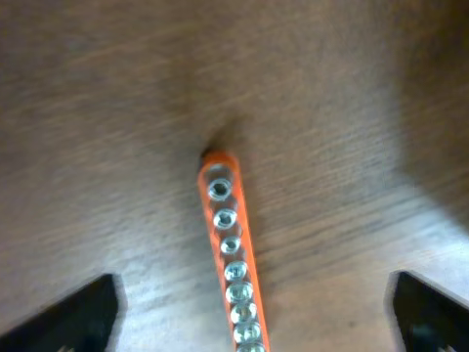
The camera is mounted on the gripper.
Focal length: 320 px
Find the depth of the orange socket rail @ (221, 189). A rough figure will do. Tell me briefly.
Roughly 5 inches from the viewpoint.
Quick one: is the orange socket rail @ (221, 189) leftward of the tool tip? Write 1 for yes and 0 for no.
1
